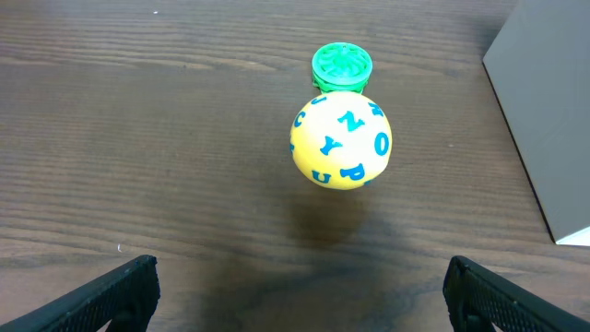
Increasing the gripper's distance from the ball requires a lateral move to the left.
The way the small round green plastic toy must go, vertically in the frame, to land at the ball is down.
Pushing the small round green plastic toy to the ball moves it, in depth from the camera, closer
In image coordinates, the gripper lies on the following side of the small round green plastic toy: left.
